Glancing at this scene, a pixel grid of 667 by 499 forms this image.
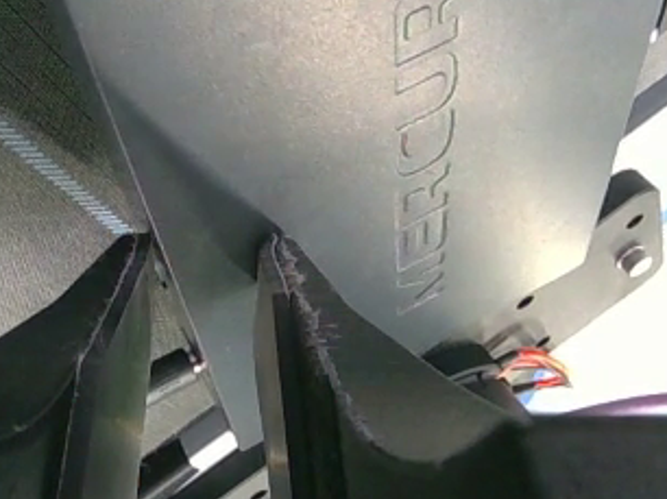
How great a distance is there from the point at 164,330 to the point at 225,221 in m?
0.067

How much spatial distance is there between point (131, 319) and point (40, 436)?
49 mm

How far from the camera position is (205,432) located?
253 mm

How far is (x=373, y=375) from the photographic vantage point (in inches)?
3.61

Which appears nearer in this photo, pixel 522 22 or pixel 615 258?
pixel 522 22

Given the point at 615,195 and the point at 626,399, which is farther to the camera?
the point at 626,399

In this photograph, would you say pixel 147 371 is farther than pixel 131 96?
Yes

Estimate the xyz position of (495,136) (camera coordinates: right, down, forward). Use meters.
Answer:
(0.029, -0.021, 0.160)

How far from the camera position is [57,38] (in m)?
0.119

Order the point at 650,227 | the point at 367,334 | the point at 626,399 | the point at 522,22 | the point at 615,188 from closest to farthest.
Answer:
the point at 367,334
the point at 522,22
the point at 615,188
the point at 650,227
the point at 626,399

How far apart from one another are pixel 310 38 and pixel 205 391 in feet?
0.442

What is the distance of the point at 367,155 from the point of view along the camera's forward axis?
0.145m

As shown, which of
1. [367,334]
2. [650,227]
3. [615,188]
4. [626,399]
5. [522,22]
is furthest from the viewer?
[626,399]

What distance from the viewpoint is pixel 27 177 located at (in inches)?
5.47

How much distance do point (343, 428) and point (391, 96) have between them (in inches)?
2.98

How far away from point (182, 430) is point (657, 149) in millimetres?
161

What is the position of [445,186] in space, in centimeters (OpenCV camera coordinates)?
(2.1, -1.2, 16.5)

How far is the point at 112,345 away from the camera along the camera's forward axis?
9.7cm

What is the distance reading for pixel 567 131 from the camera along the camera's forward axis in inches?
6.77

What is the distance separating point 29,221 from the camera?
14.7 centimetres

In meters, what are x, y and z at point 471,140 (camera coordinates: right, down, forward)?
(0.025, -0.020, 0.157)

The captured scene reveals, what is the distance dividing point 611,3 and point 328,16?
0.057 meters

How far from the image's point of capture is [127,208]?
15.8 centimetres
